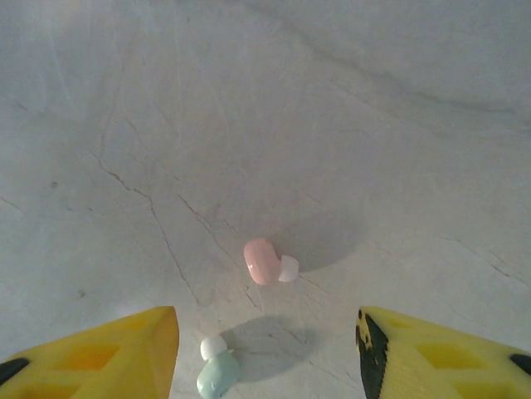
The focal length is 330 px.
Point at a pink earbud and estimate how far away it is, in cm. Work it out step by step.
Location: (268, 269)
Opposite edges: (246, 263), (291, 257)
Size in the image = sqrt((291 - 246)**2 + (263 - 257)**2) = 45 px
Actual size ~ 2.1 cm
Depth = focal length * actual size / size in the image = 330 * 2.1 / 45 = 15.4 cm
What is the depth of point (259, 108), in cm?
17.0
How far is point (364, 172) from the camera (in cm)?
16.0
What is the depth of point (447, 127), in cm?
15.9
